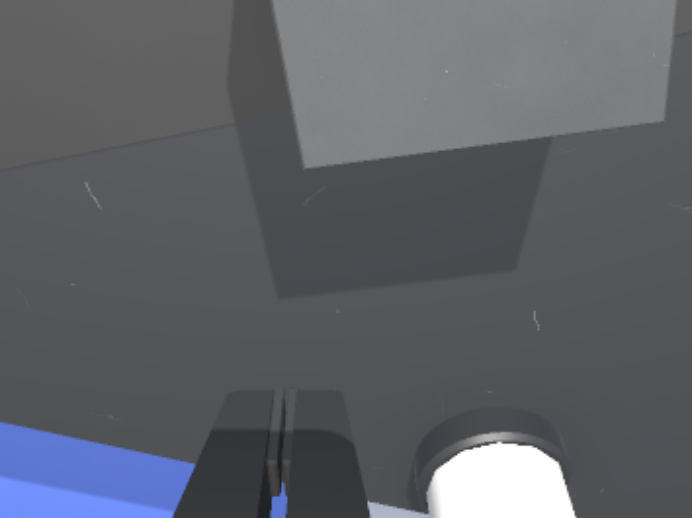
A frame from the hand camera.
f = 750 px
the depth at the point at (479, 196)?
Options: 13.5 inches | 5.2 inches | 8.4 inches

13.5 inches

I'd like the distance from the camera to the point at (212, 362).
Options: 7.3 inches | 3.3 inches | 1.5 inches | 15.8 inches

15.8 inches

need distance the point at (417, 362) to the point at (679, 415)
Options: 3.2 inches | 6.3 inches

6.3 inches

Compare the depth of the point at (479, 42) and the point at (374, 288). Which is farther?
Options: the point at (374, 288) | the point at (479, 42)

the point at (374, 288)

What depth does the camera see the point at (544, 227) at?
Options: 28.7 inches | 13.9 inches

13.9 inches

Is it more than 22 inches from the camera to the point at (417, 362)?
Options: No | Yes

No

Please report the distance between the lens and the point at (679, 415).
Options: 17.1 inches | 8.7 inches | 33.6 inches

17.1 inches

